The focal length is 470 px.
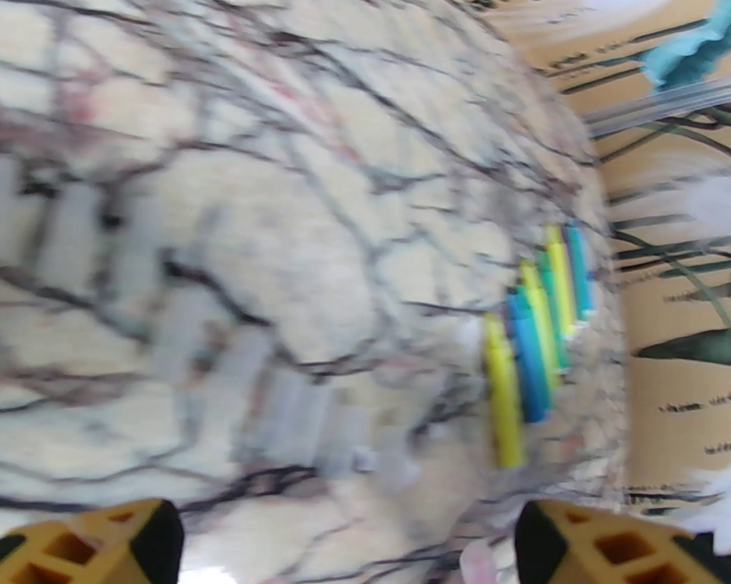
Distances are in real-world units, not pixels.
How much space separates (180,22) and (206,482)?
207 millimetres

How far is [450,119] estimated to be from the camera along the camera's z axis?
0.347 metres

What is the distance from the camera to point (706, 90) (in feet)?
1.960

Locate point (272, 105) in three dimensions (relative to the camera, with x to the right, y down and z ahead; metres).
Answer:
(-0.046, -0.094, 0.218)

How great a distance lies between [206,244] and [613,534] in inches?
6.79

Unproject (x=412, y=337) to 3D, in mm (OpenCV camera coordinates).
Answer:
(27, 26, 270)

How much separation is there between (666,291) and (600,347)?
0.253 meters

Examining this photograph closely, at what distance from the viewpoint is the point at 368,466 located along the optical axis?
0.229 metres

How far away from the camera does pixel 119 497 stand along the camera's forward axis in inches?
5.43

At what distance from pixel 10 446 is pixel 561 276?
460mm

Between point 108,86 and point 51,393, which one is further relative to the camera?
point 108,86

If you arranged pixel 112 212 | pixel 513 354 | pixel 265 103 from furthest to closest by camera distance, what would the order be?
pixel 513 354
pixel 265 103
pixel 112 212

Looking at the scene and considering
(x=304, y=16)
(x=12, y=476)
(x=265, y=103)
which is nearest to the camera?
(x=12, y=476)

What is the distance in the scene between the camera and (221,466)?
0.171 metres

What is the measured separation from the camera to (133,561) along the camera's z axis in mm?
65

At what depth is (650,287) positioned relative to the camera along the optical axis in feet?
2.316

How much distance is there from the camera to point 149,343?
0.158 metres

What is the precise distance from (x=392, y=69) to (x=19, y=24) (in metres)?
0.245

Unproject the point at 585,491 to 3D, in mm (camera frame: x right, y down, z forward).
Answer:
(270, 241, 480)

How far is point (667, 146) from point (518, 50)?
38.3 cm

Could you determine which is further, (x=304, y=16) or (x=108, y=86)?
(x=304, y=16)

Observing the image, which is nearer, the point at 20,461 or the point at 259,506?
the point at 20,461

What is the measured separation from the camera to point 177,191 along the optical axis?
6.91 inches
